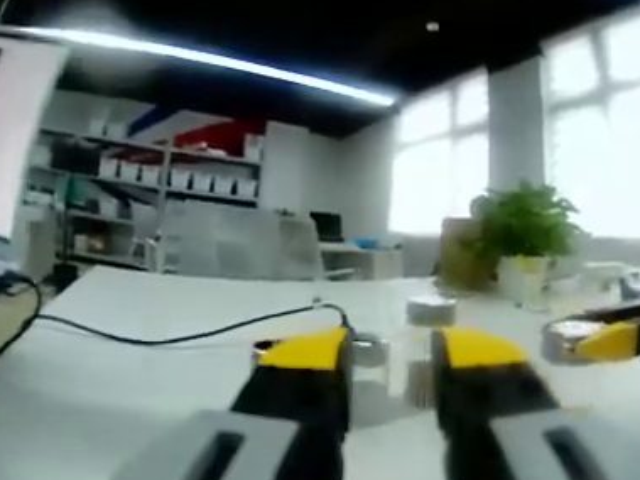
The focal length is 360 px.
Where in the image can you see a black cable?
[183,340]

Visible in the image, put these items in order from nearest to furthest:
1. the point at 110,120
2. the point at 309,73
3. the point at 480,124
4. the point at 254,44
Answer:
1. the point at 480,124
2. the point at 254,44
3. the point at 309,73
4. the point at 110,120

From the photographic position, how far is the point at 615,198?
182.3 cm

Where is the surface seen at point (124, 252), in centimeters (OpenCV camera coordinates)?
(-282.7, 30.1, 451.5)

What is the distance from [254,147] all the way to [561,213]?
4789 millimetres

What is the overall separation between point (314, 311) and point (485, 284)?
24.76 inches

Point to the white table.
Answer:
[98, 401]

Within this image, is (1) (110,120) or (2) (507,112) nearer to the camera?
(2) (507,112)

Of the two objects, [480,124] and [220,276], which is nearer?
[220,276]

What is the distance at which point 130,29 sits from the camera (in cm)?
312.0

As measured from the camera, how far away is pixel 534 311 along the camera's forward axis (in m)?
0.764

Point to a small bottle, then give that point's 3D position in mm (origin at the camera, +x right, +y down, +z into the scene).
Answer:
[372,355], at (45, 110, 318)

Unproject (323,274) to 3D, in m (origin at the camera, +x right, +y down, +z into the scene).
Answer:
(0.017, 0.212, 2.165)

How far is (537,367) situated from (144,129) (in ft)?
17.944

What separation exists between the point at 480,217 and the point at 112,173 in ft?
16.095

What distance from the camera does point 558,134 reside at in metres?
2.278

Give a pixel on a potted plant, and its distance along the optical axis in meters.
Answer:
(520,232), 0.943 meters

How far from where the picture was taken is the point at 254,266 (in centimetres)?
154.9

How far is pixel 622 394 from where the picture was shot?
0.271m

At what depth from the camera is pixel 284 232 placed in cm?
223.4

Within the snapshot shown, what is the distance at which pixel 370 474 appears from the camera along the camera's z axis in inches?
9.40
